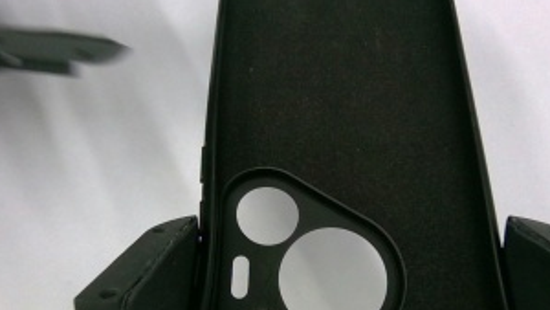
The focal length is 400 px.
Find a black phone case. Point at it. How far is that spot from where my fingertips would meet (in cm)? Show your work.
Where the fingertips would meet: at (347, 237), depth ≈ 11.2 cm
Black phone case: at (341, 121), depth ≈ 12.4 cm
Ahead = object depth - fingertip depth = 12.4 - 11.2 = 1.2 cm
Right of the fingertips ≈ -0.1 cm
Down from the fingertips ≈ -3.5 cm
Total distance = sqrt(ahead^2 + right^2 + down^2) = sqrt(1.2^2 + (-0.1)^2 + (-3.5)^2) = 3.7 cm
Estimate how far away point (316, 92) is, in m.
0.129
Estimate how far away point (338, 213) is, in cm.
10.7
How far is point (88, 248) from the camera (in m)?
0.200
